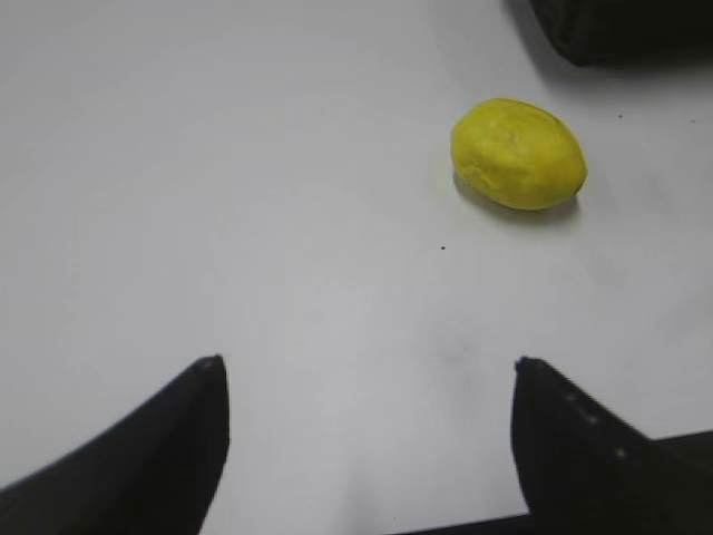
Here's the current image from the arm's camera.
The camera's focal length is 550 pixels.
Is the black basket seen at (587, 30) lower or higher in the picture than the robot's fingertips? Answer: Higher
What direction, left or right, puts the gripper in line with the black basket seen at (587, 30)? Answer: Right
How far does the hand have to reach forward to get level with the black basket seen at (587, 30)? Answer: 29.0 cm
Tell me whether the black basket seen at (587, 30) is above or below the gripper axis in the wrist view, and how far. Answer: Up 7.6 cm
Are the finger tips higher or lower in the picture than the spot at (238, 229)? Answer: Lower
